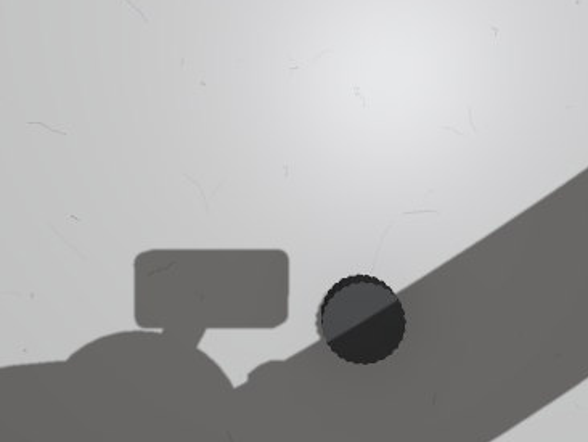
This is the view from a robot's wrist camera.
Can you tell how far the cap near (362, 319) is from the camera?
25.9 centimeters.
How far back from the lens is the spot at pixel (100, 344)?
28.4 centimeters.
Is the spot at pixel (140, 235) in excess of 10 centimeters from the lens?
Yep.
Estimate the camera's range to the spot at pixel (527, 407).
28.0 centimeters.
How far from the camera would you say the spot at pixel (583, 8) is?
26.6 centimeters.
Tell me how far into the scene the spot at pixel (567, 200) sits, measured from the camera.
27.2 centimeters.
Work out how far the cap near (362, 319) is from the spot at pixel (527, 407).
8.9 centimeters.
